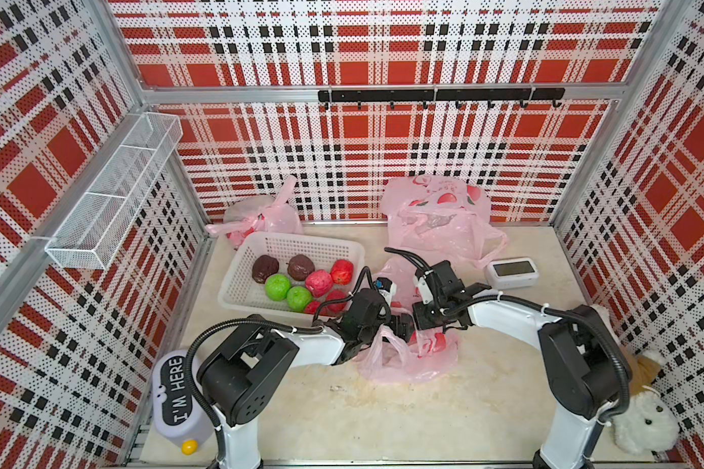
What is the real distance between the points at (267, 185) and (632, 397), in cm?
108.7
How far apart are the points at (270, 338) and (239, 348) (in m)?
0.048
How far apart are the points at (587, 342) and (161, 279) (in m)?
1.014
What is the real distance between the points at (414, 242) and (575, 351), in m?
0.687
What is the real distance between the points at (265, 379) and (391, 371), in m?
0.430
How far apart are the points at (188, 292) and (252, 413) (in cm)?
72.9
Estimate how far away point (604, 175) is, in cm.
103.7
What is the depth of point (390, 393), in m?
0.877
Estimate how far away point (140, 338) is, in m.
0.926
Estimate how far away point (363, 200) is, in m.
1.242
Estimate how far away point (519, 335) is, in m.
0.591
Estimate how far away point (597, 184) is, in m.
1.074
